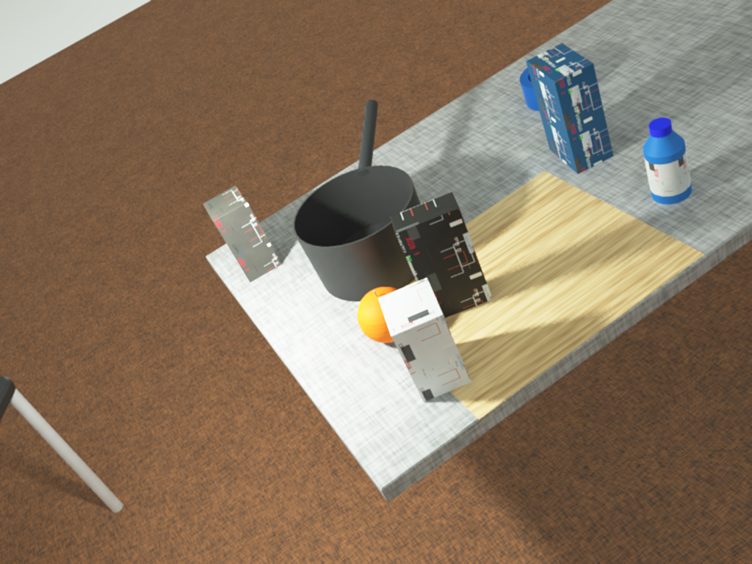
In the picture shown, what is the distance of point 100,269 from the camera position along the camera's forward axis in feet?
9.63

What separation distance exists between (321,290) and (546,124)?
458 mm

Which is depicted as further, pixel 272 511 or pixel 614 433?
pixel 272 511

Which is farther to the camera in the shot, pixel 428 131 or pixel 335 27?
pixel 335 27

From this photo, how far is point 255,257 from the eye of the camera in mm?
1450

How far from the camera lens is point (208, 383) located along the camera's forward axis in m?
2.28

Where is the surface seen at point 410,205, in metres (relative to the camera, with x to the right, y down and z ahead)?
(0.051, -0.113, 1.274)

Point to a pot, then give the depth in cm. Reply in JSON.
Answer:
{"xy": [355, 219], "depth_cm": 144.9}

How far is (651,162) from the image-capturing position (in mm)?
1207

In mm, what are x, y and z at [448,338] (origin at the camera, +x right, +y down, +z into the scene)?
(90, 70, 1066)

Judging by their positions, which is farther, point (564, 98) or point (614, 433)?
point (614, 433)

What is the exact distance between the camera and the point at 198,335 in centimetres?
245.5

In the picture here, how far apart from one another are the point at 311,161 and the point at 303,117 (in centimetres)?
35.3

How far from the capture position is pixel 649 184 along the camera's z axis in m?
1.25

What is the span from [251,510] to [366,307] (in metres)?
0.89

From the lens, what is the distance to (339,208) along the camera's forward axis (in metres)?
1.43

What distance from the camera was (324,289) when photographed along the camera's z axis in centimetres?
138.2

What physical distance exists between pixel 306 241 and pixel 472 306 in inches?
12.07
